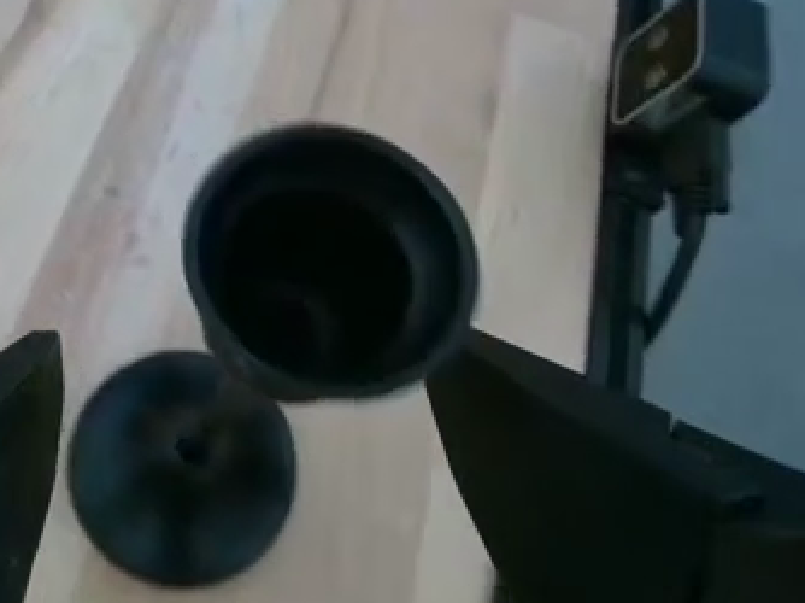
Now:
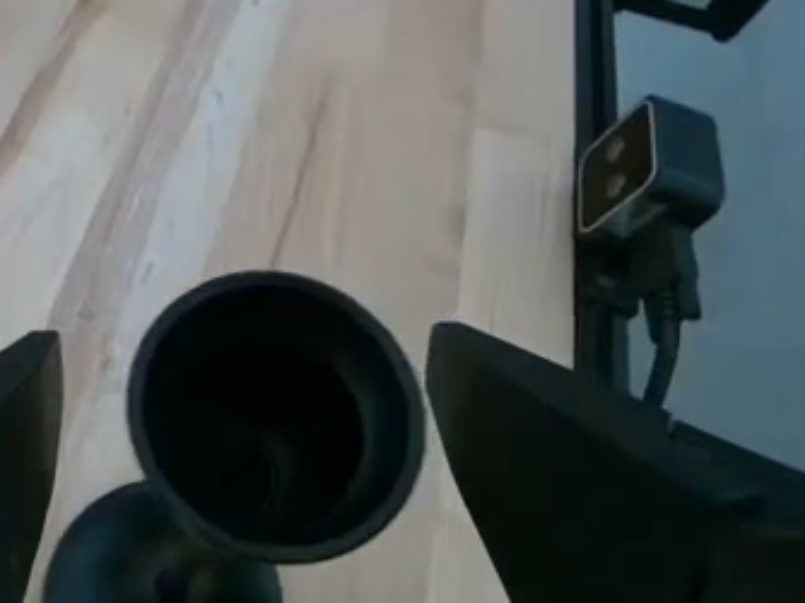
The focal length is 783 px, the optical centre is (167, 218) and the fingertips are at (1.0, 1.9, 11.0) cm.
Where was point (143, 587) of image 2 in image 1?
[165, 449]
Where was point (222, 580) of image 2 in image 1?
[241, 443]
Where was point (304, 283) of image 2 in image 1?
[355, 135]
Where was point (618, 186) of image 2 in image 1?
[657, 77]
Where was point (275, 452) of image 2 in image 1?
[316, 314]
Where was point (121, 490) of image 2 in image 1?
[141, 364]
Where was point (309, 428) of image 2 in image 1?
[353, 283]
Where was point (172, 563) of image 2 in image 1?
[193, 426]
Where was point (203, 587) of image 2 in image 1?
[222, 449]
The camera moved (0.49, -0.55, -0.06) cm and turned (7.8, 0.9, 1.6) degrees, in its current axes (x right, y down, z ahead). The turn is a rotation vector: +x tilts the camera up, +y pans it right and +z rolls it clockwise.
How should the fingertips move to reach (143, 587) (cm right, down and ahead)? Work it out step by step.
Match in image 1: (165, 449)
Lens distortion: small
Corrected for the turn = (165, 449) rotated by (-7.8, -0.9, -1.6) degrees = (161, 571)
Shift in x = 161 - 143 = 18 px
Pixels from centre = 161 - 167 = -6 px
Depth = (focal length × move right - pixels from centre × move ahead) / shift = (783 × 0.49 - (-6) × (-0.06)) / 18 = (383.67 - 0.36) / 18 = 383.31 / 18 = 21.3 cm
Right of the camera = (x - centre x) × depth / focal length = (143 - 167) × 21.3 / 783 = -0.7 cm
Down from the camera = (y - centre y) × depth / focal length = (587 - 218) × 21.3 / 783 = 10.0 cm
Offset = (right, down, depth) - fingertips = (-0.7, 10.0, 21.3) - (1.0, 1.9, 11.0) = (-1.7, 8.1, 10.3) cm
Between the fingers? no
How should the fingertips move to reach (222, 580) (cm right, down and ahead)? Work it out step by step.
Match in image 1: (241, 443)
Lens distortion: small
Corrected for the turn = (241, 443) rotated by (-7.8, -0.9, -1.6) degrees = (240, 561)
Shift in y = 561 - 580 = -19 px
Pixels from centre = 561 - 218 = 343 px
Depth = (focal length × move down - pixels from centre × move ahead) / shift = (783 × (-0.55) - 343 × (-0.06)) / (-19) = (-430.65 - (-20.58)) / (-19) = -410.07 / (-19) = 21.6 cm
Right of the camera = (x - centre x) × depth / focal length = (222 - 167) × 21.6 / 783 = 1.5 cm
Down from the camera = (y - centre y) × depth / focal length = (580 - 218) × 21.6 / 783 = 10.0 cm
Offset = (right, down, depth) - fingertips = (1.5, 10.0, 21.6) - (1.0, 1.9, 11.0) = (0.5, 8.1, 10.6) cm
Between the fingers? no
